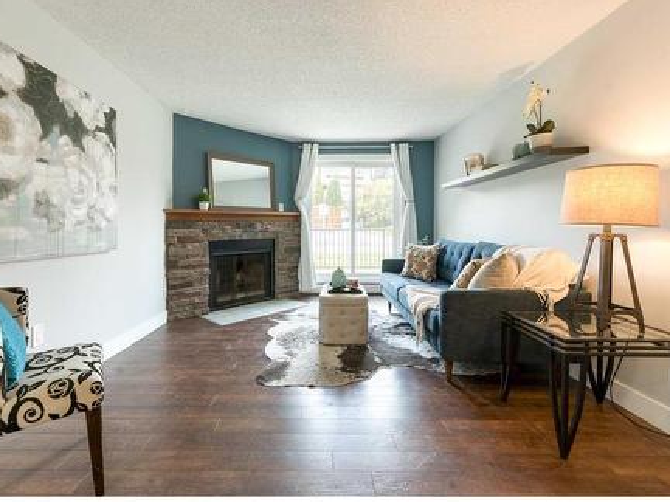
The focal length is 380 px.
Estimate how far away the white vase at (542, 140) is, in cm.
274.0
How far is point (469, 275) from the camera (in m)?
3.036
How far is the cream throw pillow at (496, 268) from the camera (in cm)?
262.5
